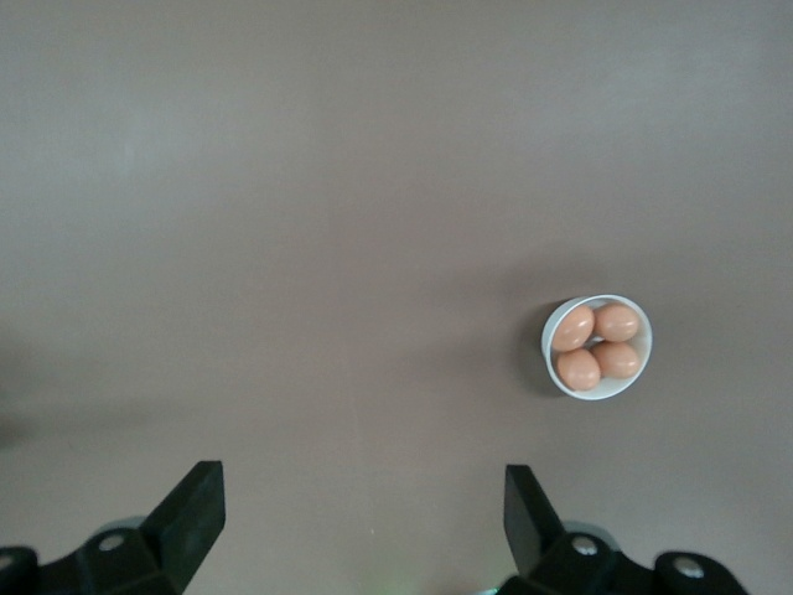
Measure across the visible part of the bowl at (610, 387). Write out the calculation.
Actual size ~ 11.3 cm
Edges: (592, 297), (602, 398)
Size in the image = sqrt((602 - 592)**2 + (398 - 297)**2) = 101 px
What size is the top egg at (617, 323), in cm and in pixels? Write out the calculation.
Actual size ~ 4.0 cm
Edges: (617, 304), (617, 341)
Size in the image = 341 - 304 = 37 px
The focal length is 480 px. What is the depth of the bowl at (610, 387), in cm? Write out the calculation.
Depth = focal length * actual size / size in the image = 480 * 11.3 / 101 = 53.7 cm
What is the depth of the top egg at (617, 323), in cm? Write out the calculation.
Depth = focal length * actual size / size in the image = 480 * 4.0 / 37 = 51.9 cm
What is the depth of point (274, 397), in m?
0.538
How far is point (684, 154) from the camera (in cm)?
52.5
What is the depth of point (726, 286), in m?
0.564
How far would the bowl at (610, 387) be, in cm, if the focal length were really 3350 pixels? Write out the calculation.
Depth = focal length * actual size / size in the image = 3350 * 11.3 / 101 = 374.8 cm
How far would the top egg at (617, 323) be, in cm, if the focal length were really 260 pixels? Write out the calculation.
Depth = focal length * actual size / size in the image = 260 * 4.0 / 37 = 28.1 cm
